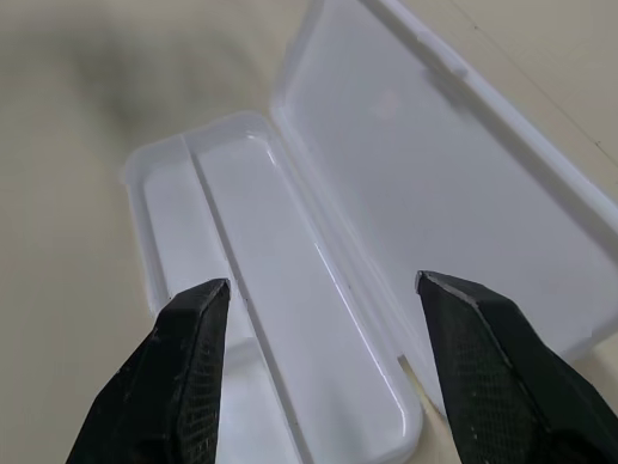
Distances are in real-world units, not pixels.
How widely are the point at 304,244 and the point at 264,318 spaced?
0.134 ft

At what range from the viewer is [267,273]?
0.217 meters

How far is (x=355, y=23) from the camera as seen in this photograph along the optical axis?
20.1 cm

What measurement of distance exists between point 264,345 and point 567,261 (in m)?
0.119

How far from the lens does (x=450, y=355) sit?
9.0cm

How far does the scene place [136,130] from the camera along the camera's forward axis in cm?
28.1

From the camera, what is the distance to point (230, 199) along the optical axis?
0.798 ft

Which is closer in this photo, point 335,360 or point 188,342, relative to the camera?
point 188,342

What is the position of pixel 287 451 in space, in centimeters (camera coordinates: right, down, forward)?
(-0.8, 8.2, 17.3)

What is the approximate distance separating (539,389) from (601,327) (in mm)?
69

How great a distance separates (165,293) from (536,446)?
0.181 meters

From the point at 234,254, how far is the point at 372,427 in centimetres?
9.9

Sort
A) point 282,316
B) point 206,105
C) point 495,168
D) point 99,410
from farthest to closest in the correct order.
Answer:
point 206,105, point 282,316, point 495,168, point 99,410

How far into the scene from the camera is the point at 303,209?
0.774ft

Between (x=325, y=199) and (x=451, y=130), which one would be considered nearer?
(x=451, y=130)

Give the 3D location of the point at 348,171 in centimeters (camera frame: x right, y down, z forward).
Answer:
(1.8, -2.7, 21.6)

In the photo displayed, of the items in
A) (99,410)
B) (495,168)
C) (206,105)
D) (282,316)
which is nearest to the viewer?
(99,410)

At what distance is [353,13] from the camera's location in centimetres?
20.2

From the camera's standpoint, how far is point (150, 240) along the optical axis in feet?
0.763

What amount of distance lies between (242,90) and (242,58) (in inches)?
1.46

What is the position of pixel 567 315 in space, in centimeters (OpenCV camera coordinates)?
(6.8, 2.2, 12.7)

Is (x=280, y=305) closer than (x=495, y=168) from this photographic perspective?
No

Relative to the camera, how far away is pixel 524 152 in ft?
0.457
